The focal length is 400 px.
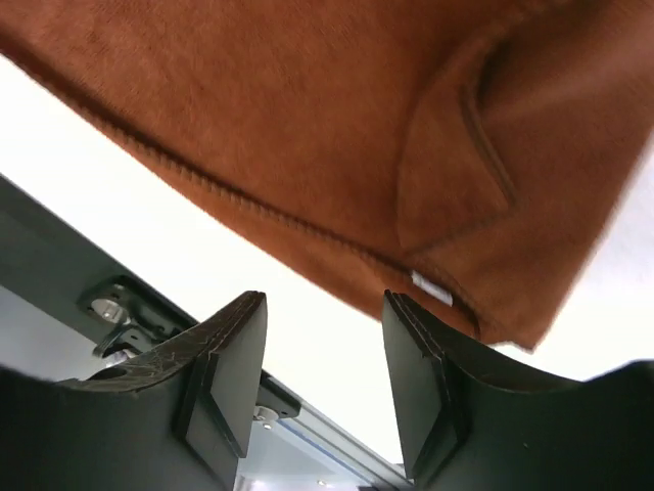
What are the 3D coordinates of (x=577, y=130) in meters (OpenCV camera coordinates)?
(0.086, -0.039, 0.136)

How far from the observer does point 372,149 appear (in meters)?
0.158

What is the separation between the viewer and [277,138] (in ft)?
0.531

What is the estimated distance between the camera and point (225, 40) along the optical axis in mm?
138

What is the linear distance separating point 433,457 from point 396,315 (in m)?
0.046

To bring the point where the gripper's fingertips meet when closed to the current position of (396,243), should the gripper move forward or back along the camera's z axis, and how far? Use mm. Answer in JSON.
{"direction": "forward", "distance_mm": 41}

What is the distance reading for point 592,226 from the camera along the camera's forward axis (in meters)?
0.161

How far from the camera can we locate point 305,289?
0.774ft

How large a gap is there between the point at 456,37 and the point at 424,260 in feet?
0.326

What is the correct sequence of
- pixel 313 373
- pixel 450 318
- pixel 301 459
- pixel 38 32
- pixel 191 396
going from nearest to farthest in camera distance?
1. pixel 191 396
2. pixel 38 32
3. pixel 450 318
4. pixel 313 373
5. pixel 301 459

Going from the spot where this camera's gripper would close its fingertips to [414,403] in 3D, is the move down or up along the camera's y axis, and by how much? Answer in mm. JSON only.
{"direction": "down", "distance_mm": 21}

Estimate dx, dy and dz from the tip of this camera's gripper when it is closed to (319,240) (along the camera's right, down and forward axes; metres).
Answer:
(0.000, -0.020, 0.048)

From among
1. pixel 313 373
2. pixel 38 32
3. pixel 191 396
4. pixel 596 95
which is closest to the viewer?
pixel 191 396

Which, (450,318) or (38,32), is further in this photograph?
(450,318)

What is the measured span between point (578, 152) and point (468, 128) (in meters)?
0.040

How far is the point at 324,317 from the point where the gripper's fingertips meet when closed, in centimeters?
10.6

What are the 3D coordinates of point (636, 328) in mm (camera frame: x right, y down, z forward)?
(157, 43, 200)

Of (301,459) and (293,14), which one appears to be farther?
(301,459)

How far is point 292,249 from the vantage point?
8.07 inches

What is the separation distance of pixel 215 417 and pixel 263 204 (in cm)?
11.9

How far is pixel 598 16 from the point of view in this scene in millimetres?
111

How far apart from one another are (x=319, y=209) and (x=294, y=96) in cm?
5.4

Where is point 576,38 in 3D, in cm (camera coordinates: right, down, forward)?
(7.3, -5.9, 11.5)

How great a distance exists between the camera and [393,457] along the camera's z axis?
39.9 centimetres

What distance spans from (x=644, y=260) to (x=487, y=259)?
0.063m

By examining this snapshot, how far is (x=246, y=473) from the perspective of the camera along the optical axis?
56.1 cm

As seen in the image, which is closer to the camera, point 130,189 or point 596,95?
point 596,95
